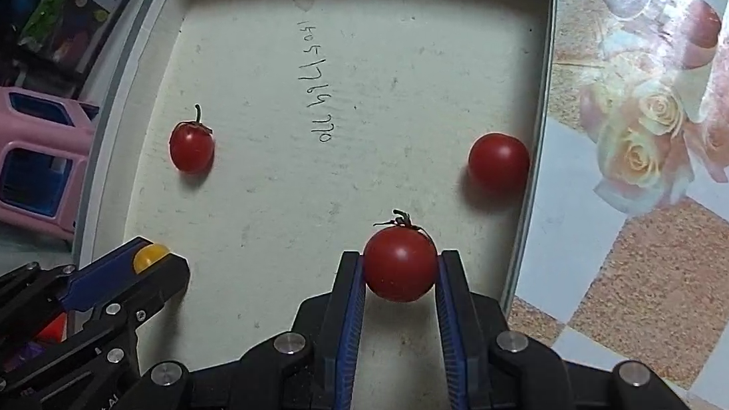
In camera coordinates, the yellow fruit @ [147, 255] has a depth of 6.5 inches.
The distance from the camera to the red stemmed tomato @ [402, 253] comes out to 4.4 inches.
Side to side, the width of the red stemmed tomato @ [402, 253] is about 0.9 inches.
